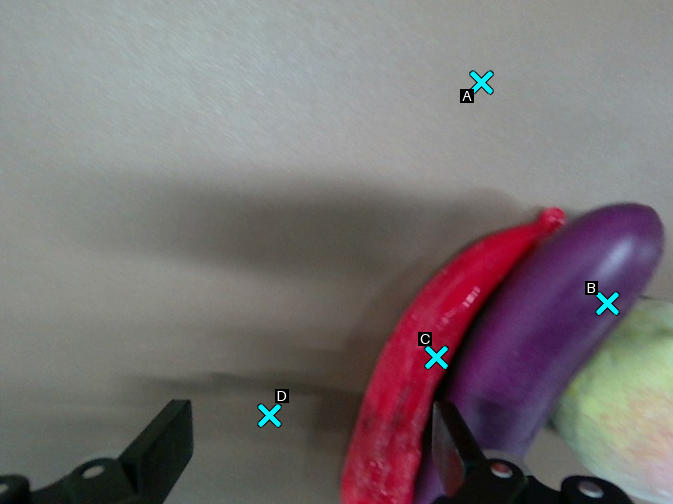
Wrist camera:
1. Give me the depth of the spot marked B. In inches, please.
5.1
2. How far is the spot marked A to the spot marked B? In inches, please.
3.5
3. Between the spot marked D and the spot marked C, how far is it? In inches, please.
3.1
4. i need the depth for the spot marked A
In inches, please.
5.9
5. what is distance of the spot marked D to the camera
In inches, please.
7.0
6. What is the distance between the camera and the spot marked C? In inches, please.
6.1
